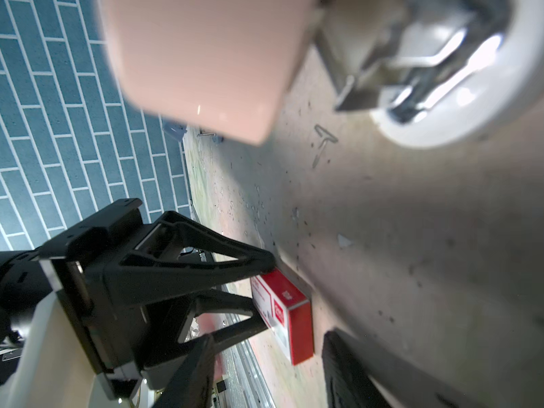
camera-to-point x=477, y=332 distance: 4.5 centimeters.
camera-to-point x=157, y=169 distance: 67.1 centimeters.
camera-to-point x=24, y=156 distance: 53.7 centimeters.
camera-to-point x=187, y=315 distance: 13.8 centimeters.
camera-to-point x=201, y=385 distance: 7.2 centimeters.
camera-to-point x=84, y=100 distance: 56.0 centimeters.
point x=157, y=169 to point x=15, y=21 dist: 38.0 centimeters.
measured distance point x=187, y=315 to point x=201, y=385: 7.3 centimeters.
